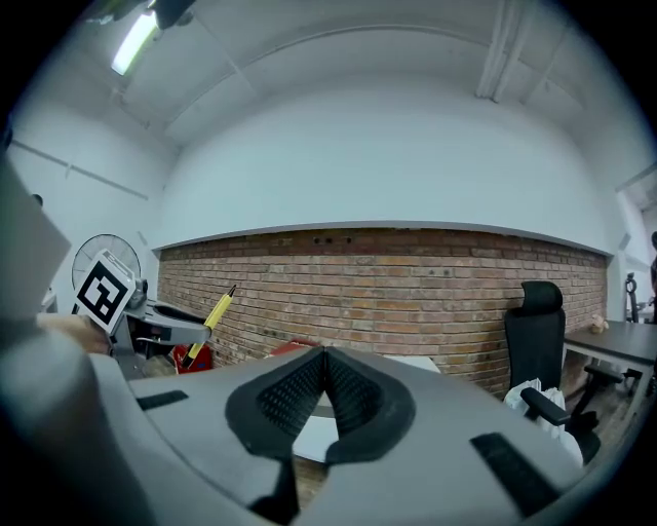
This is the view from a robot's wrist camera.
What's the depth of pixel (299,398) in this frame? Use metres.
0.072m, roughly.
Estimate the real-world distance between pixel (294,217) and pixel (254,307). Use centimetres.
62.9cm
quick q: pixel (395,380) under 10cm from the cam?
Yes
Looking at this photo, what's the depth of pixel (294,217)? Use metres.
It's 0.790m away.
